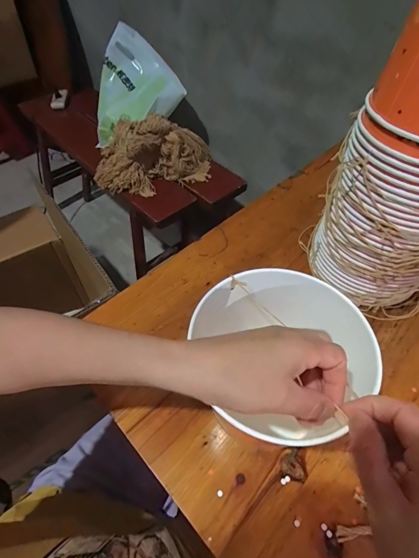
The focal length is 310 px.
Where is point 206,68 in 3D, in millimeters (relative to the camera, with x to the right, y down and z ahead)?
(-11, -711, 1031)

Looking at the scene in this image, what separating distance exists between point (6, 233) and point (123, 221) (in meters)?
0.581

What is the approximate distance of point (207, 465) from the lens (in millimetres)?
328

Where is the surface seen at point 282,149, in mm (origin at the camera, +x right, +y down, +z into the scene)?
(232, -411, 964)

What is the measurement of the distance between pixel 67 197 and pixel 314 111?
1292 mm

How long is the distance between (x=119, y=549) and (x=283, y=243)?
44.4 cm

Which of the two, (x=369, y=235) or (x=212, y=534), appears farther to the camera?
(x=369, y=235)

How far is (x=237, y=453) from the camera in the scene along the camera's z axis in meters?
0.334

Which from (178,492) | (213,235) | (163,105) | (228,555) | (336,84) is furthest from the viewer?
(163,105)

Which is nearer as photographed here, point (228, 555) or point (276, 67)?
point (228, 555)

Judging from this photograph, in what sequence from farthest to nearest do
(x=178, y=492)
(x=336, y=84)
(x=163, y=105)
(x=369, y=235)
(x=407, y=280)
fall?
(x=163, y=105) → (x=336, y=84) → (x=407, y=280) → (x=369, y=235) → (x=178, y=492)

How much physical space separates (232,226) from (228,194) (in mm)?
451

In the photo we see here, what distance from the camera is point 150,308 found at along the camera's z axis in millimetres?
474

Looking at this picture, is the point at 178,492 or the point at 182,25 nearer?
the point at 178,492

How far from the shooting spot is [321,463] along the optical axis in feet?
1.076

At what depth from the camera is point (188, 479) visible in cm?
32.1

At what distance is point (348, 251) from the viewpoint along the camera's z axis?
398 mm

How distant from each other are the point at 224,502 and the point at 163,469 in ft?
0.232

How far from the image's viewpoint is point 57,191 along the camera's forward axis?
5.061 feet

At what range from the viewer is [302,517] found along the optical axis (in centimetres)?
30.0

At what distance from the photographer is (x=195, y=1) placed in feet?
3.148

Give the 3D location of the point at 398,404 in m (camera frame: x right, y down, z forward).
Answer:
(0.128, 0.085, 0.206)

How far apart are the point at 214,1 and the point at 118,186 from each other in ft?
1.937
